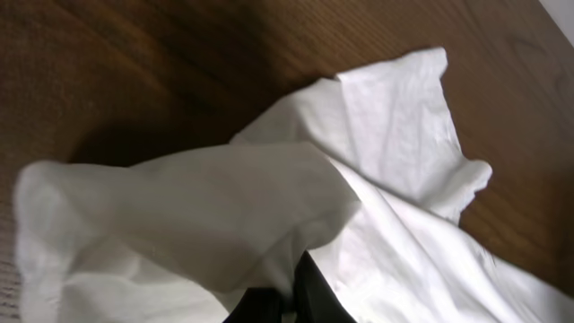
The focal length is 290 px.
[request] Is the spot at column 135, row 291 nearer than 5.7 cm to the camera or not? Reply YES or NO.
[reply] NO.
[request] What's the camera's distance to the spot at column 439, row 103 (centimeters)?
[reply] About 26.7 cm.
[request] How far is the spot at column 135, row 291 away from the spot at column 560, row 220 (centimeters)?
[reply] About 52.3 cm.
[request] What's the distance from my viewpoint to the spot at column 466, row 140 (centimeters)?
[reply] About 29.5 cm.
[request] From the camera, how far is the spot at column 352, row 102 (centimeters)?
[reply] About 21.5 cm.
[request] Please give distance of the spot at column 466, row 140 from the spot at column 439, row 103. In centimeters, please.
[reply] About 6.0 cm.
